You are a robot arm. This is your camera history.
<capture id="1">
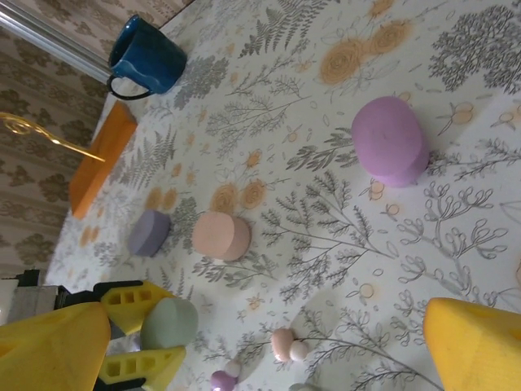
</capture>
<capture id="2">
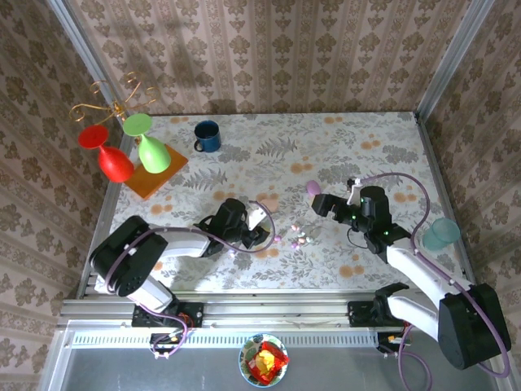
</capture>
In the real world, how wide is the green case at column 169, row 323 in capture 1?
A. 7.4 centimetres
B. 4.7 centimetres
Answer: B. 4.7 centimetres
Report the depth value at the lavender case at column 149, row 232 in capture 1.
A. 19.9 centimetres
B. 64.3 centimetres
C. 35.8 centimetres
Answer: C. 35.8 centimetres
